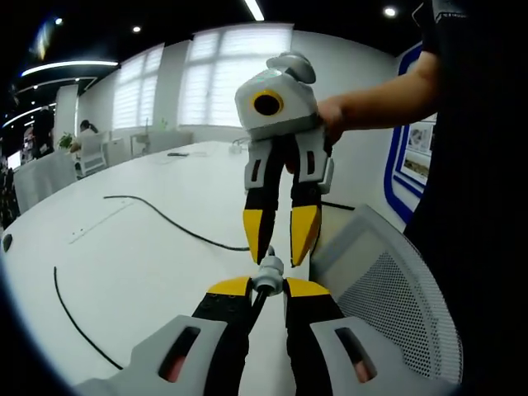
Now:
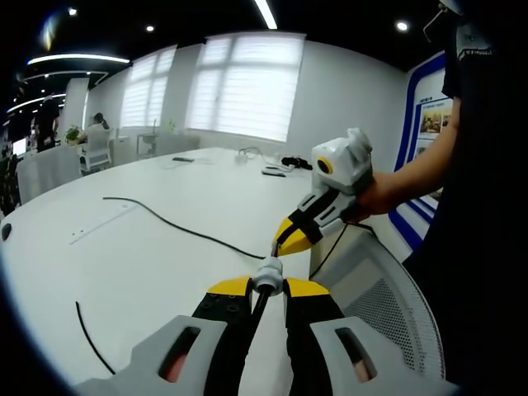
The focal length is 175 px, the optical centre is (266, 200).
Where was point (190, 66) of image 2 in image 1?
[178, 63]
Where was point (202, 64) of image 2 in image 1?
[191, 61]
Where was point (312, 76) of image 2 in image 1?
hidden
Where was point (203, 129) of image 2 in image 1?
[196, 124]
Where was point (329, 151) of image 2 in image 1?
moved
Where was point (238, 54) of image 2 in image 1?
[227, 48]
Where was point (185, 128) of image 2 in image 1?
[177, 125]
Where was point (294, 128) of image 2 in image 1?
hidden
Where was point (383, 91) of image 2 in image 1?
[374, 77]
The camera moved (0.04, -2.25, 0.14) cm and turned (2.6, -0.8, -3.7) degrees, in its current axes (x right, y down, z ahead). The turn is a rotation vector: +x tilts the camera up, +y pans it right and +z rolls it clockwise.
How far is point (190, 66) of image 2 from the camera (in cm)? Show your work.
Same point in image 1: (178, 63)
Lens distortion: too large to triangulate
Depth by eye ≈ 226.3 cm
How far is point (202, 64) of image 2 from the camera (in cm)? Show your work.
Same point in image 1: (191, 61)
Lens distortion: too large to triangulate
Depth by eye ≈ 221.4 cm
